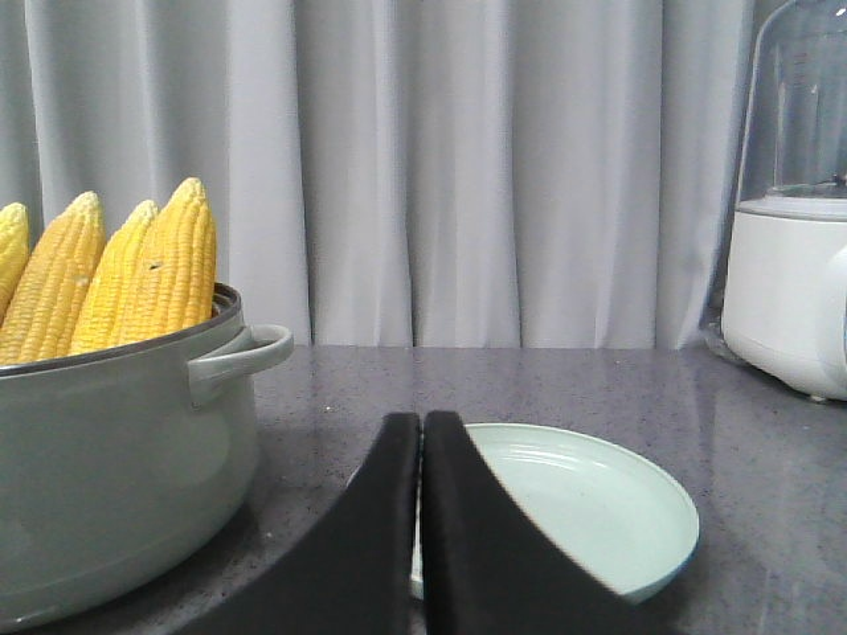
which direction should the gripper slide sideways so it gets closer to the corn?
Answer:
left
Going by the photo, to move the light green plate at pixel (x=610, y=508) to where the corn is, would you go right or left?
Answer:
left
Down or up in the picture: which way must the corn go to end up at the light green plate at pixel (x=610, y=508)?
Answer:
down
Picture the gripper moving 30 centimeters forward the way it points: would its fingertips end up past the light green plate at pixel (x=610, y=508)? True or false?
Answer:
True.
